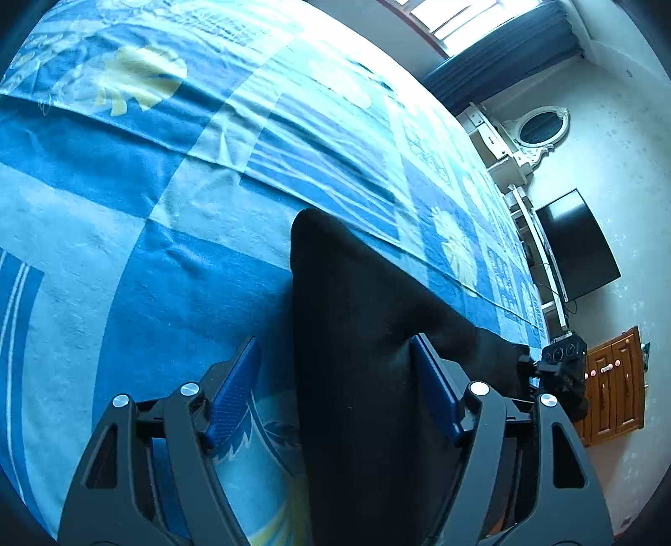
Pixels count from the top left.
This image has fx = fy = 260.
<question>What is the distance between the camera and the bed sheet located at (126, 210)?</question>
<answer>Its depth is about 9.5 cm.</answer>
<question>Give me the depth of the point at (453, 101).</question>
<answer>Roughly 224.2 cm.</answer>
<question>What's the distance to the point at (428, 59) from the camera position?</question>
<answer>The depth is 194.6 cm.</answer>
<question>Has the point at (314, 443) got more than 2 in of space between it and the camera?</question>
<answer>Yes.</answer>
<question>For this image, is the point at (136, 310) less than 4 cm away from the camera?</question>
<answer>No.</answer>
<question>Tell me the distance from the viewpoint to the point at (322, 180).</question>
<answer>Roughly 19.8 cm.</answer>
